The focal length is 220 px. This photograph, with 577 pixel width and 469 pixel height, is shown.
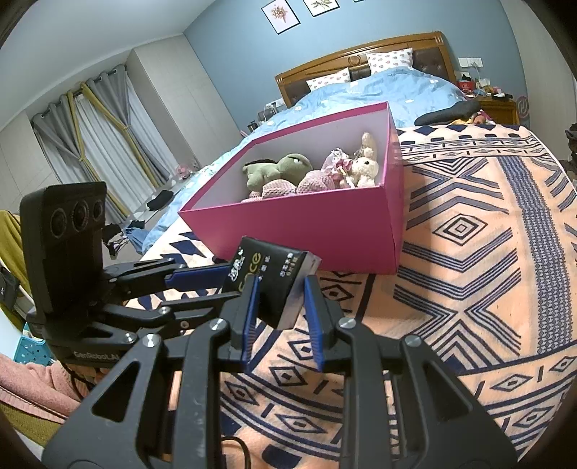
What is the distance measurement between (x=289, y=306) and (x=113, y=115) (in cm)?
276.6

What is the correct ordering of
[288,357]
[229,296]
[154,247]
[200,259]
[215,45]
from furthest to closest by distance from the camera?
[215,45], [154,247], [200,259], [288,357], [229,296]

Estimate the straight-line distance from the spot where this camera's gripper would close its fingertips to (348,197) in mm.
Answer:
79

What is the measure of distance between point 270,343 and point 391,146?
23.1cm

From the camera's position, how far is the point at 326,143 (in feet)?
1.198

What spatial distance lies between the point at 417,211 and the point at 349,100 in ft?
4.213

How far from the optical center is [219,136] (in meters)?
2.522

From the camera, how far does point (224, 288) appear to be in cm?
14.7

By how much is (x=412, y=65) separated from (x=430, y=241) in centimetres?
180.3

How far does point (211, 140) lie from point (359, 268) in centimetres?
263.7

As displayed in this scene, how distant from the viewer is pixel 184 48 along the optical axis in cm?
197.4

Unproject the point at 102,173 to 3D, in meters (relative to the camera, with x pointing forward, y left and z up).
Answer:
(1.787, 1.915, 0.576)

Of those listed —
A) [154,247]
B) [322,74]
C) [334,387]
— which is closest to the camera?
[334,387]

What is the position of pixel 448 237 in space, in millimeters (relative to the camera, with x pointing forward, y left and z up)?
(184, -178, -12)

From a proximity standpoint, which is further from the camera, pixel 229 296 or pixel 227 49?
pixel 227 49

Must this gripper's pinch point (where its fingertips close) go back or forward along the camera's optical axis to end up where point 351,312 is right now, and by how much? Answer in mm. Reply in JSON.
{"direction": "forward", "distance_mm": 58}

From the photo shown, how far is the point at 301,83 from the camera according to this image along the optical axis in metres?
1.861

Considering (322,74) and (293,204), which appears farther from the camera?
(322,74)

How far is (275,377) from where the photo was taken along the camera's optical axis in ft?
0.554

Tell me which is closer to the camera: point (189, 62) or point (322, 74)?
point (322, 74)

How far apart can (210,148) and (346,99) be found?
1.741 m

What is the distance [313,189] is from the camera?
10.93 inches

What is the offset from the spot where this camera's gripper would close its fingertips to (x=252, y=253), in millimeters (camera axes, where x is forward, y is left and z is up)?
(13, 19, 19)

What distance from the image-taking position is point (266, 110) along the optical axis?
2310mm

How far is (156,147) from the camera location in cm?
224.1

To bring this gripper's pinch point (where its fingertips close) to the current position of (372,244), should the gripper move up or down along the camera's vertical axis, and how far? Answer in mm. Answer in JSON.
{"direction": "up", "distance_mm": 21}

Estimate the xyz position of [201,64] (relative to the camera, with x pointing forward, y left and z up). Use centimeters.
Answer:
(219.9, 102.1, 211.9)
